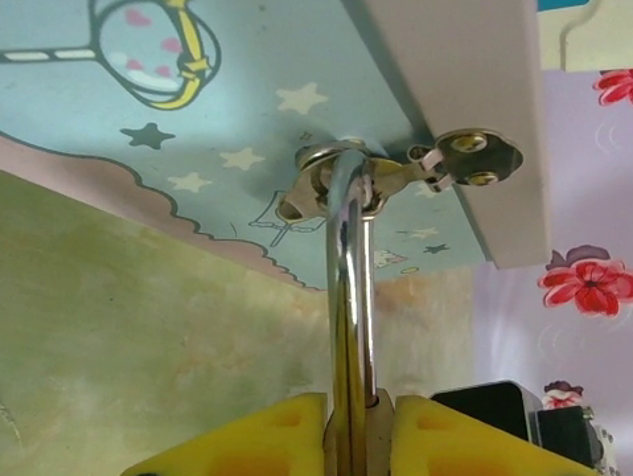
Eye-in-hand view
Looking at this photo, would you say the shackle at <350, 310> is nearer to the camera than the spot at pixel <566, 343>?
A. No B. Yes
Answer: B
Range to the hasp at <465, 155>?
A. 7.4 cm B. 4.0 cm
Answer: A
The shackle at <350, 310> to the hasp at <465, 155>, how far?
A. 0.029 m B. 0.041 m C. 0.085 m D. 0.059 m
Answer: A
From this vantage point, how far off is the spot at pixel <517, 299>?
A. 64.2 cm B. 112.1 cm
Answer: A
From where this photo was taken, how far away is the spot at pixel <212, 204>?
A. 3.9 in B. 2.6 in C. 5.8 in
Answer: A
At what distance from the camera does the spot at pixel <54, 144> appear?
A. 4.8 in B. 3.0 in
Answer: B
